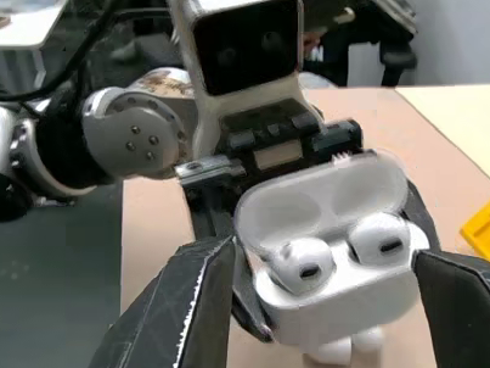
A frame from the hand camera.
How wide must the gripper open to fit around the earbud located at (378,239) in centimeters?
1.8 cm.
what depth is the white case located at (319,201) at
Measure in centimeters.
14.0 cm.
